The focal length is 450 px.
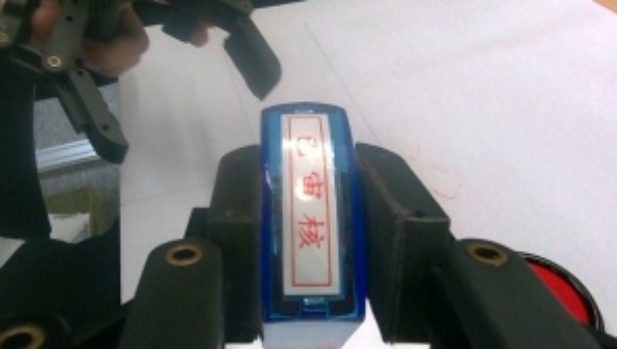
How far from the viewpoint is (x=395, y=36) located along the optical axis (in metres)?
0.457

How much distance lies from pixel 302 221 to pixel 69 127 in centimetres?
149.9

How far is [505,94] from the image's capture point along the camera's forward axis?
0.392 m

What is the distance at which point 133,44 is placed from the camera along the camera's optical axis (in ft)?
0.865

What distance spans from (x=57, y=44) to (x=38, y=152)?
51.76 inches

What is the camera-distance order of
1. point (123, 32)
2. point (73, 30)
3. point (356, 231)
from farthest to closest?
point (123, 32) → point (73, 30) → point (356, 231)

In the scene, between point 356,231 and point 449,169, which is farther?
point 449,169

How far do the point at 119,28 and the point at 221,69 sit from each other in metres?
0.177

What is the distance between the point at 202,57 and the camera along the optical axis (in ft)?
1.453

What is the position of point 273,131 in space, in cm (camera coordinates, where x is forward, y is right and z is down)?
(9.4, -0.8, -0.9)

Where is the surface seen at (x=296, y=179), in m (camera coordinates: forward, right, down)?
(0.089, -0.003, 0.001)

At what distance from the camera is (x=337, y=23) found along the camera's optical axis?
1.567 feet

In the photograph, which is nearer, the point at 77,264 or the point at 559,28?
the point at 77,264

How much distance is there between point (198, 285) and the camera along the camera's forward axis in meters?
0.063

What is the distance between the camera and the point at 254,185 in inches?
3.39

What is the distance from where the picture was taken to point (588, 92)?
1.289ft

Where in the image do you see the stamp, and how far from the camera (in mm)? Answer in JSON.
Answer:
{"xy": [312, 221], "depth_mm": 87}

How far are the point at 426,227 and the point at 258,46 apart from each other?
0.184 m
